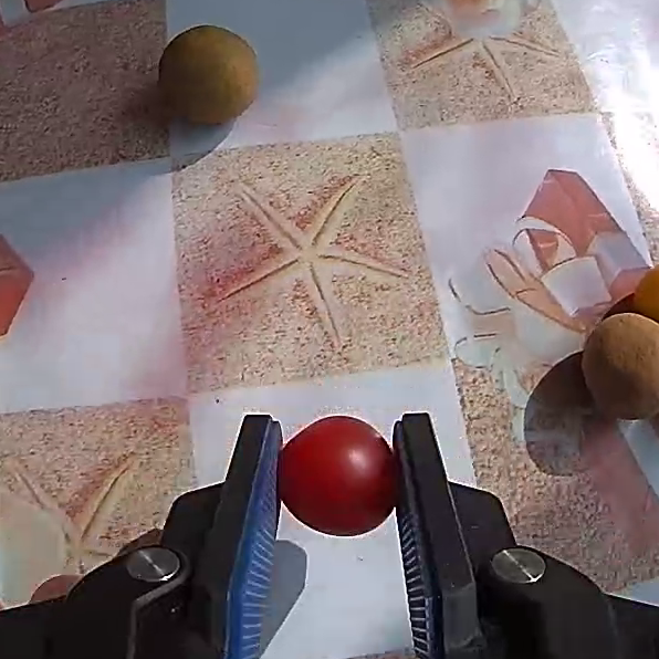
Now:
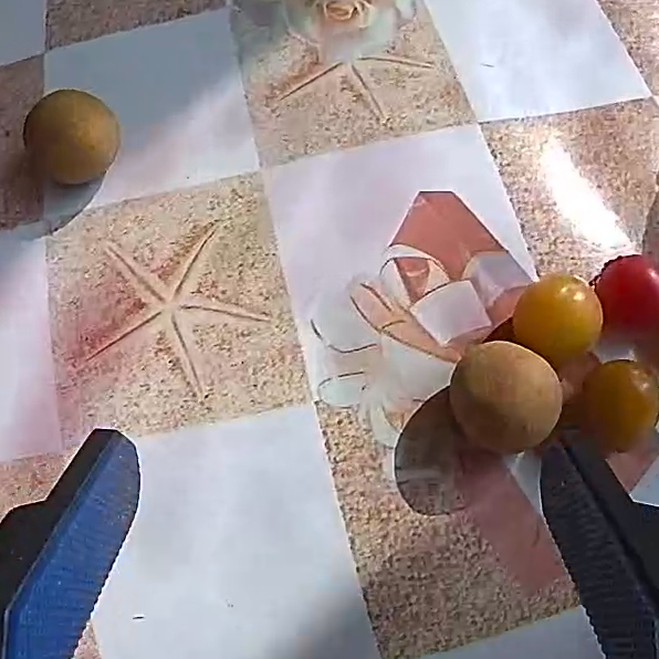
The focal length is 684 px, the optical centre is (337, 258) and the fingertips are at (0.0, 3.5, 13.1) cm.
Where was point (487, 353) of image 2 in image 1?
[622, 323]
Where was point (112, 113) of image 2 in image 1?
[254, 55]
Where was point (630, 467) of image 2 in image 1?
out of view
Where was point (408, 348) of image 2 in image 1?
[539, 315]
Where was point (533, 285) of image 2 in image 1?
[652, 267]
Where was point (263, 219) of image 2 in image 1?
[401, 179]
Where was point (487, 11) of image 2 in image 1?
[602, 10]
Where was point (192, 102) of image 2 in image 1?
[325, 57]
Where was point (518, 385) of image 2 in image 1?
[654, 354]
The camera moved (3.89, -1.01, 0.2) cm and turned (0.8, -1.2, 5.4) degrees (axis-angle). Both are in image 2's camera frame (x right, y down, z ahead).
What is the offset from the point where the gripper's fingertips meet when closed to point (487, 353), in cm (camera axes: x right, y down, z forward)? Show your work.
Match in image 1: (622, 323)
Lens distortion: too large to triangulate
Depth ~ 14.7 cm
Right of the camera = (x - centre x) * depth / focal length = (487 - 337) * 14.7 / 684 = 3.2 cm
Down from the camera = (y - centre y) * depth / focal length = (353 - 258) * 14.7 / 684 = 2.0 cm
Offset = (right, down, depth) - fingertips = (3.2, 2.0, 14.7) - (0.0, 3.5, 13.1) = (3.2, -1.5, 1.6) cm
Would closing now pinch that exact spot? no
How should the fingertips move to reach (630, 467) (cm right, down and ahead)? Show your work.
Match in image 1: out of view, so can't triangulate
Depth ~ 15.3 cm
Right of the camera ~ 7.3 cm
Down from the camera ~ 5.2 cm
Offset = (right, down, depth) - fingertips = (7.3, 5.2, 15.3) - (0.0, 3.5, 13.1) = (7.3, 1.7, 2.2) cm
Would closing now pinch that exact spot? no
